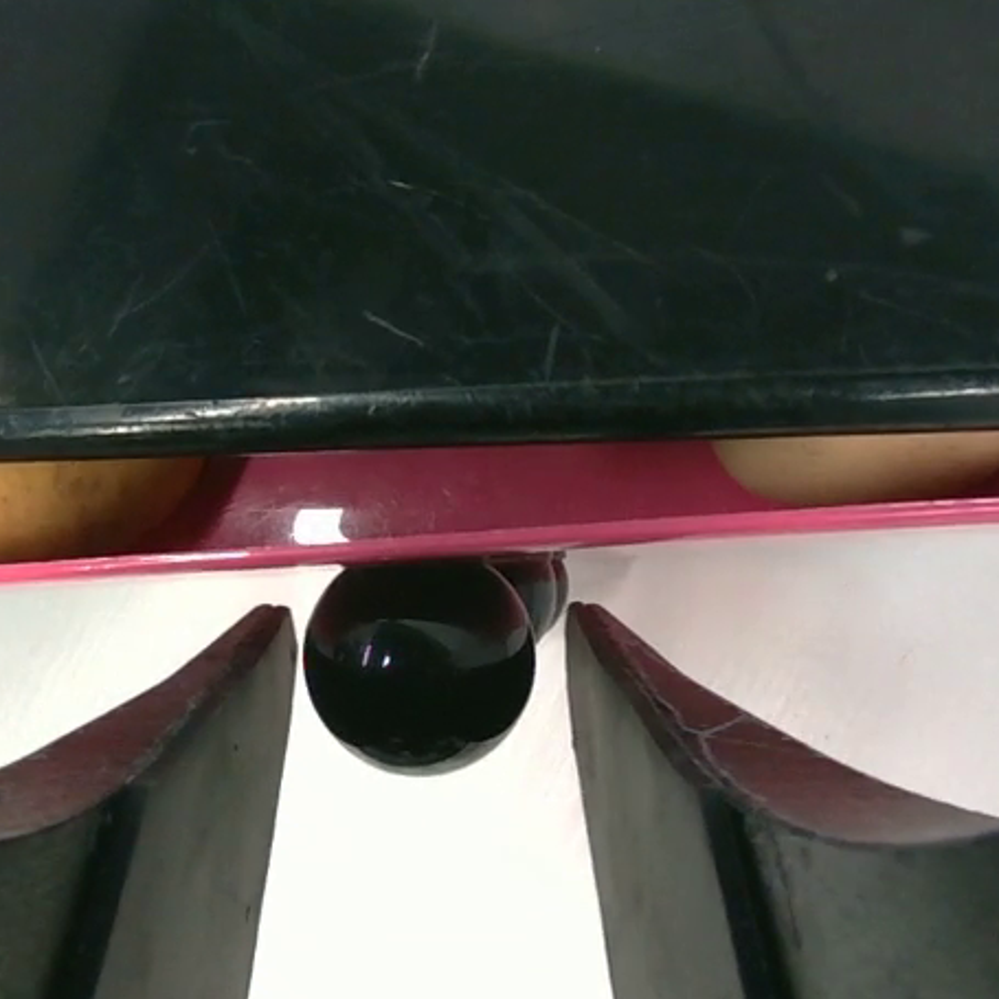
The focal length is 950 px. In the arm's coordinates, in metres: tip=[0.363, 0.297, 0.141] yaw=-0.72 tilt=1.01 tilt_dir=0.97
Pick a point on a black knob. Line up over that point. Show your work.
Black knob: at (416, 642)
Spot straight below the gripper: (424, 621)
Gap right in the image ≈ 0.005 m
Gap up in the image ≈ -0.003 m
Image right, in the arm's axes = (cos(yaw), sin(yaw)) = (cos(-0.72), sin(-0.72)) = (0.752, -0.659)
Image up, in the arm's axes = (-sin(yaw), cos(yaw)) = (0.659, 0.752)
Move = gap right · image right + gap up · image up = 0.005 · (0.752, -0.659) + (-0.003) · (0.659, 0.752) = (0.002, -0.006) m
Target = tip + move = (0.363, 0.297) + (0.002, -0.006) = (0.365, 0.291) m
Distance to move = √(0.002² + (-0.006)²) = 0.006 m
Already lined up (within 0.02 m)? 0.006 < 0.02, so yes
